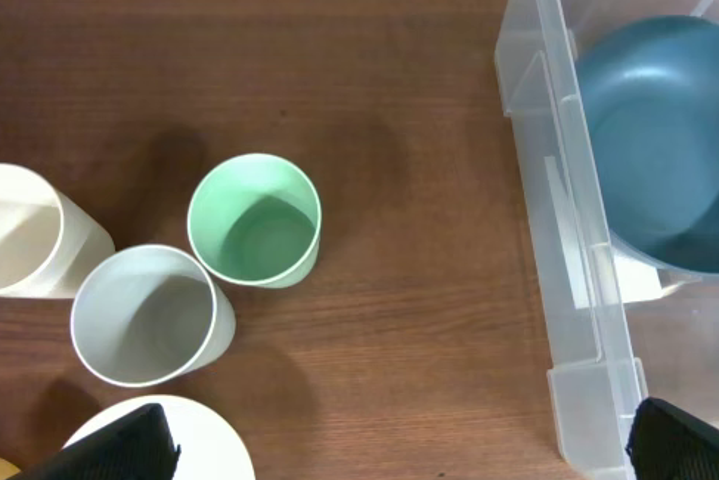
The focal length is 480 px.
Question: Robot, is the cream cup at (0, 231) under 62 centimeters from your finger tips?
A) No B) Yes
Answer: B

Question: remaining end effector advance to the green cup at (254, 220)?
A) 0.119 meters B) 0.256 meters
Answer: B

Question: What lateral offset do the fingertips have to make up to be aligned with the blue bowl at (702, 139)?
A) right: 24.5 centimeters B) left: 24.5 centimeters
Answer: A

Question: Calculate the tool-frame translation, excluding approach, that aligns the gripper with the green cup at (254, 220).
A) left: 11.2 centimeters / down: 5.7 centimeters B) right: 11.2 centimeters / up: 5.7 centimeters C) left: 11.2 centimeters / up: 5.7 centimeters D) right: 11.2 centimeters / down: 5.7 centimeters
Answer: A

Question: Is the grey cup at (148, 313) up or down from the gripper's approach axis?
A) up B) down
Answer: B

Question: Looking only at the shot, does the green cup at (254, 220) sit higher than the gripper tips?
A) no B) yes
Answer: B

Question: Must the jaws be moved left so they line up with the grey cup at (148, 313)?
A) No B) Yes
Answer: B

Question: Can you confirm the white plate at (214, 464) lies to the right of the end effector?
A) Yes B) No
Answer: B

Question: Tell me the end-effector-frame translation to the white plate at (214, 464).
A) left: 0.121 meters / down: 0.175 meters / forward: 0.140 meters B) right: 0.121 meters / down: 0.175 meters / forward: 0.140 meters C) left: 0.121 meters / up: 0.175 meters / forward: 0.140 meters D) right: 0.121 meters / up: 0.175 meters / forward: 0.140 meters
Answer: A

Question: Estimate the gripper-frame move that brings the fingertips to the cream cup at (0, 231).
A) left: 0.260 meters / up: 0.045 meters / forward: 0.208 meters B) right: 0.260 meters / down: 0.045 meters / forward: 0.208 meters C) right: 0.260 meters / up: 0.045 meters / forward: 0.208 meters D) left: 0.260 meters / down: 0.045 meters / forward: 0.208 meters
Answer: D

